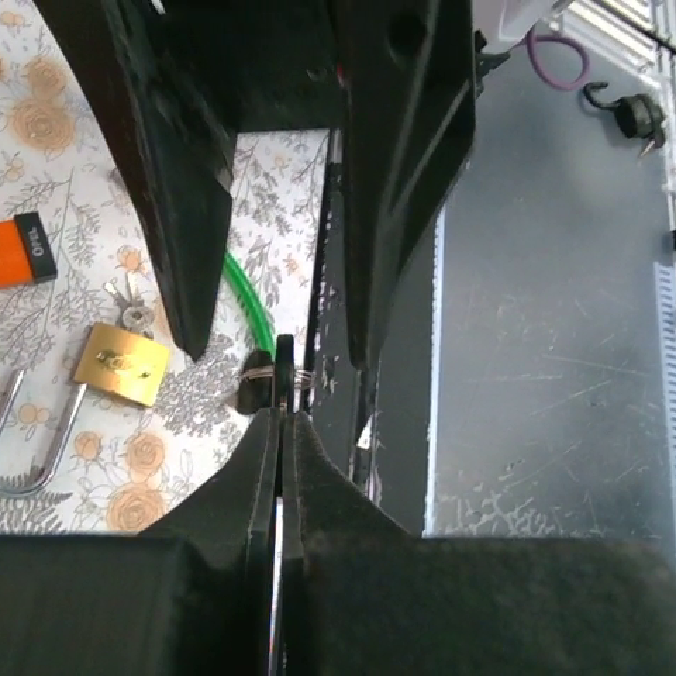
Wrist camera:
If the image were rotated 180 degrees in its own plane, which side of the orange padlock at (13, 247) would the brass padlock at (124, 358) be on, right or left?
left
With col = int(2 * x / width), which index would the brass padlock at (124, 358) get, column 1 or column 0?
column 0
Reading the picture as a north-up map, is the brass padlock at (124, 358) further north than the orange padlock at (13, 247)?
no
